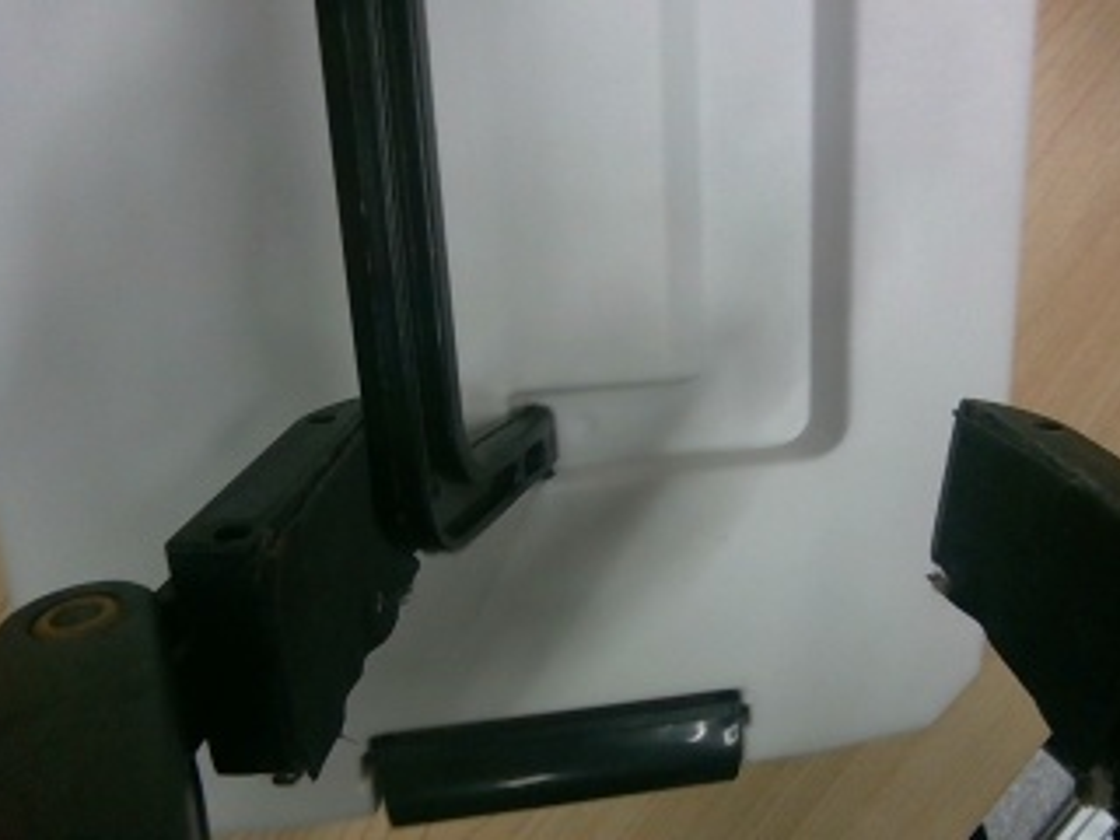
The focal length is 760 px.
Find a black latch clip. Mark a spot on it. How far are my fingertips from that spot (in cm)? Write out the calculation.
Where the fingertips would meet: at (667, 471), depth ≈ 11.4 cm
Black latch clip: at (561, 750), depth ≈ 14.5 cm
Ahead = object depth - fingertip depth = 14.5 - 11.4 = 3.1 cm
Right of the fingertips ≈ -1.7 cm
Down from the fingertips ≈ 5.6 cm
Total distance = √(ahead² + right² + down²) = √(3.1² + (-1.7)² + 5.6²) = 6.6 cm
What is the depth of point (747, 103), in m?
0.130
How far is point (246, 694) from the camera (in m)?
0.066
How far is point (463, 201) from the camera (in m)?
0.127
